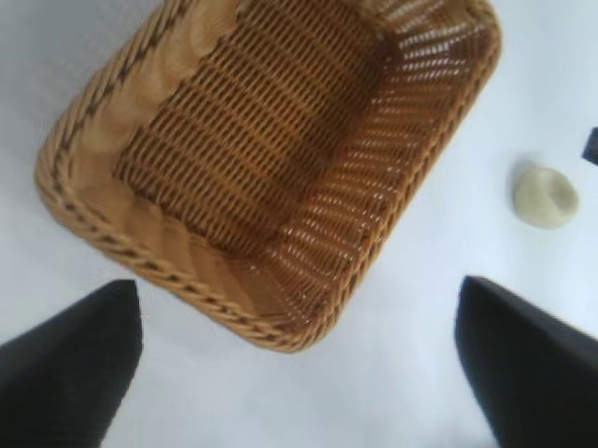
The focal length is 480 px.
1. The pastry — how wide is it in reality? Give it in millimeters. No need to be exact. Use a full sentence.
The physical width of the pastry comes out to 61 mm.
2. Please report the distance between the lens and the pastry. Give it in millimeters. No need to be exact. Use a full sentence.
The pastry appears at a camera distance of 473 mm.
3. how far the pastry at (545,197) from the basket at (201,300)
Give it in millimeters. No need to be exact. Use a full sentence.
The estimated distance from the basket to the pastry is 368 mm.
